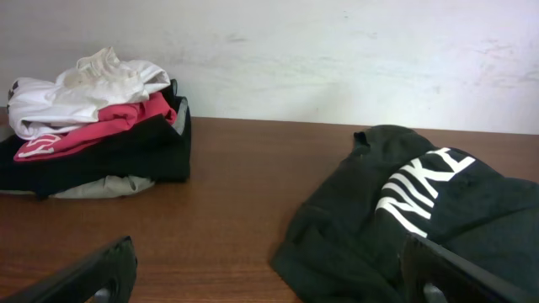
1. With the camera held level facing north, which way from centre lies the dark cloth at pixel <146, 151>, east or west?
West.
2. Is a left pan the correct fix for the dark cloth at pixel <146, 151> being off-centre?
Yes.
